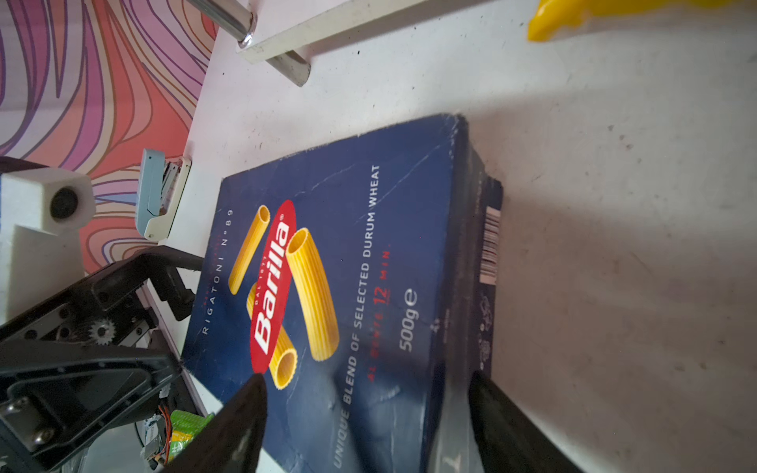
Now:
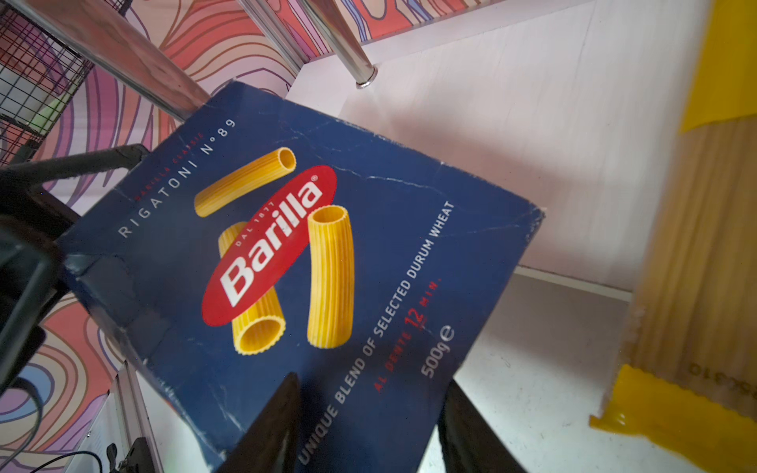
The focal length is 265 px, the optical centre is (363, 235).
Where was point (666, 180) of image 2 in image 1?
out of view
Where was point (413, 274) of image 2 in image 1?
moved
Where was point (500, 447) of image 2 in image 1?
on the gripper
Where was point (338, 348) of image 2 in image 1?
moved
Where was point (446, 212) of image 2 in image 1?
moved
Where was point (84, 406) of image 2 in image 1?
hidden
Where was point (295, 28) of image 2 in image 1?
out of view
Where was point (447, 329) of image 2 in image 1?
moved
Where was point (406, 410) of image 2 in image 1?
moved
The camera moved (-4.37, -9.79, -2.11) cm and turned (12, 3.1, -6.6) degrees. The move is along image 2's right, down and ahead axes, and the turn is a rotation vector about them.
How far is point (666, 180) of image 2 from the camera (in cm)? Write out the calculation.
Same point in image 1: out of view, so can't triangulate
Estimated depth ≈ 13.0 cm
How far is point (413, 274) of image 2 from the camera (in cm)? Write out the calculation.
Same point in image 1: it moved, so can't triangulate
Estimated depth ≈ 10.5 cm
